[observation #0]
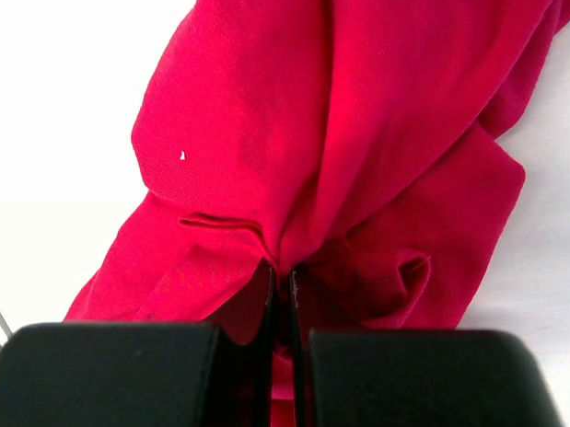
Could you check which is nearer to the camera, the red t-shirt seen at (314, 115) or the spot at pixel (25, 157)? Should be the red t-shirt seen at (314, 115).
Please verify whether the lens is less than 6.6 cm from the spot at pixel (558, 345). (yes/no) no
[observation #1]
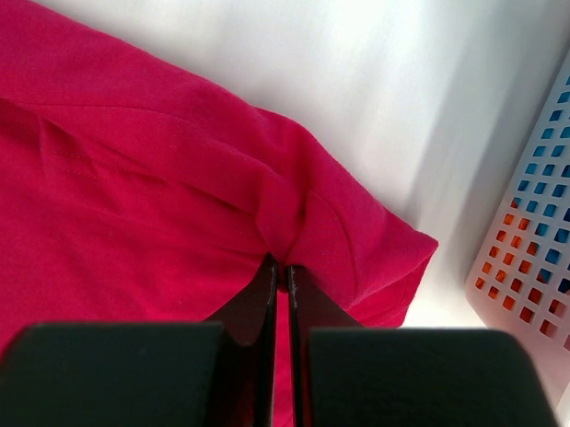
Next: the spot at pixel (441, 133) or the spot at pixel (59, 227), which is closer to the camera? The spot at pixel (59, 227) is in front.
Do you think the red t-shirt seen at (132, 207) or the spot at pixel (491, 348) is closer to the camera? The spot at pixel (491, 348) is closest.
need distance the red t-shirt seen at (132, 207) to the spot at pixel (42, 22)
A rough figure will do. Straight line: 8 cm.
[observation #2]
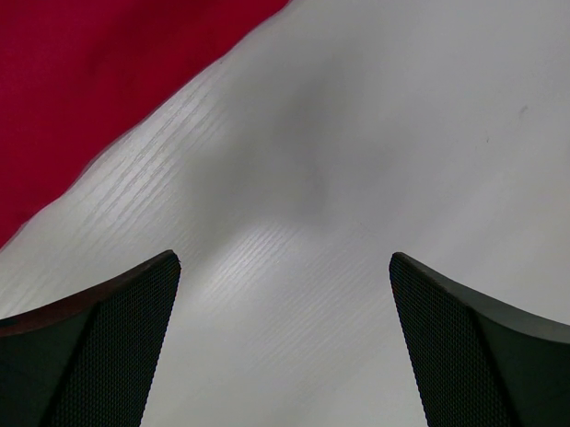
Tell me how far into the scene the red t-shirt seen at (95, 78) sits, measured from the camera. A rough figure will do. 18 cm, roughly.
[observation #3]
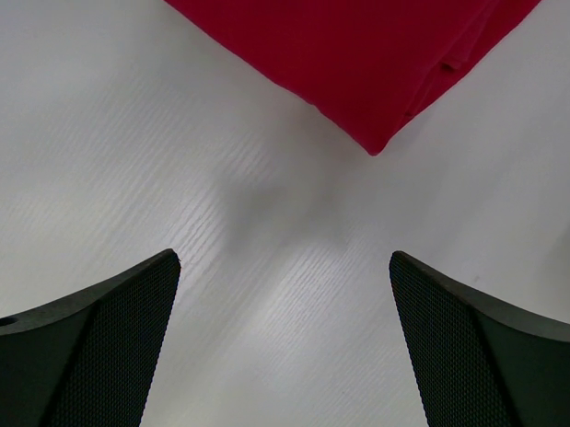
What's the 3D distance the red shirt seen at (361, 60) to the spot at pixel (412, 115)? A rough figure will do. Straight line: 5 cm.
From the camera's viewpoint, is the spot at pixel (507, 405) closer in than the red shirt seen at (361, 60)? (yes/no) yes
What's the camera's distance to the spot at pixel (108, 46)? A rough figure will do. The depth is 22 cm.
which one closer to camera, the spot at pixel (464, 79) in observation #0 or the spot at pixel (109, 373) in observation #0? Pretty sure it's the spot at pixel (109, 373) in observation #0.
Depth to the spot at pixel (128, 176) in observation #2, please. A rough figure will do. I'd estimate 20 cm.
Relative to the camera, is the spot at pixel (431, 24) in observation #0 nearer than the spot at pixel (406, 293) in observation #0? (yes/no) yes
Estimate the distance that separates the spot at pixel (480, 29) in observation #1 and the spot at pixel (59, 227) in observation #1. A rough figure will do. Around 24 cm, point to point.
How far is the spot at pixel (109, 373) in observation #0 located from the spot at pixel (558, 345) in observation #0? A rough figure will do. I get 18 cm.
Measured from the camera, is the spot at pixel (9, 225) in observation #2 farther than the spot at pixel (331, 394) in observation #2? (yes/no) no
